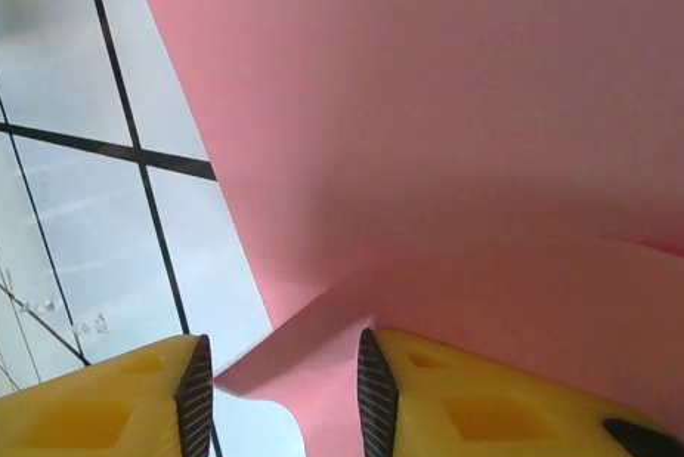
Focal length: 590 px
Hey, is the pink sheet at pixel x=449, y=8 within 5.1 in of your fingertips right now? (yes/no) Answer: Yes
